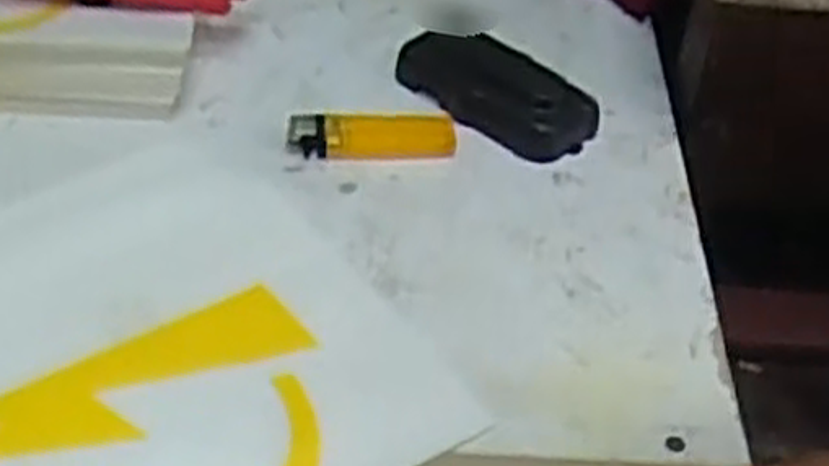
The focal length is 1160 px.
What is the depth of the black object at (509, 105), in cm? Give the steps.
Edge pixels: (408, 40), (589, 142)
Actual size ≈ 10.6 cm
Size in the image = √((589 - 408)² + (142 - 40)²) = 208 px
Depth = focal length × actual size / size in the image = 1160 × 10.6 / 208 = 59.1 cm
